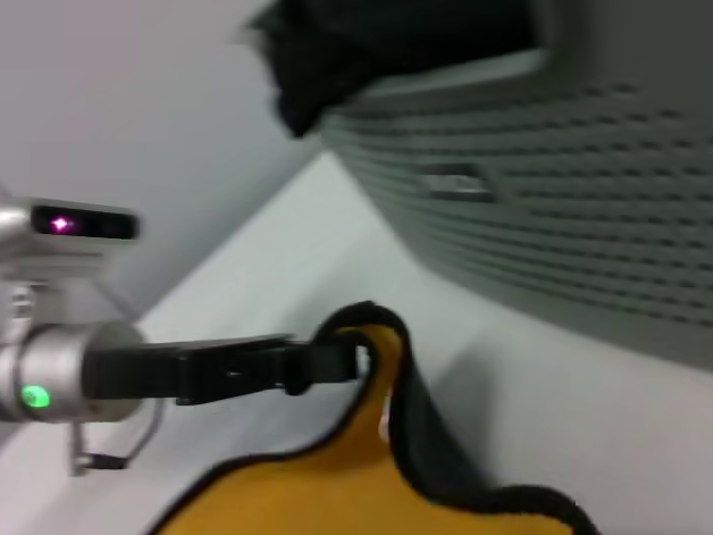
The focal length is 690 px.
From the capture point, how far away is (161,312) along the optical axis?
729 millimetres

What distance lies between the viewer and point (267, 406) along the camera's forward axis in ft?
1.635

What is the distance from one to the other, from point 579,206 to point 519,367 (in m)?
0.129

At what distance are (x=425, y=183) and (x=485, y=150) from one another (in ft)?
0.232

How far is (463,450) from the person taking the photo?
36.9 centimetres

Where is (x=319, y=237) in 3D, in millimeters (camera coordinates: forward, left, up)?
(640, 34, 28)

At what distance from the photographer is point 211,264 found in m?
0.753

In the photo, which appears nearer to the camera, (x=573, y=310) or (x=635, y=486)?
(x=635, y=486)

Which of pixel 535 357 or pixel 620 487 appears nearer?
pixel 620 487

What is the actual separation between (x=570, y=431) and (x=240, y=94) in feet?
1.816

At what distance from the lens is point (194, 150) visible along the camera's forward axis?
29.70 inches

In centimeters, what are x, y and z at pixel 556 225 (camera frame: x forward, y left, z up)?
(31.5, -9.2, 1.9)

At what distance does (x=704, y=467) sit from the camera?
291 mm

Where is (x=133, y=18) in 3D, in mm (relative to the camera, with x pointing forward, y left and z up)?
(716, 229, 255)

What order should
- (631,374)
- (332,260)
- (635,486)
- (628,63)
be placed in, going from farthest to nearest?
(332,260), (631,374), (635,486), (628,63)

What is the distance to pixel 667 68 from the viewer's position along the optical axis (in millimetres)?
213

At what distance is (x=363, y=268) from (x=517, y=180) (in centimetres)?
25.7

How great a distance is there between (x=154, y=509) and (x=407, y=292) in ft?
0.767

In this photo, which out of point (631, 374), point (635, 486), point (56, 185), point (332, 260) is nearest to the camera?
point (635, 486)

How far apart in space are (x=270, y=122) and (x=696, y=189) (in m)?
0.591

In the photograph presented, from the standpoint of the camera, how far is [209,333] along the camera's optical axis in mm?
618

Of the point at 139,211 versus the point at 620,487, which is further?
the point at 139,211

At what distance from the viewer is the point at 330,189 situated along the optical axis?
71.4 centimetres
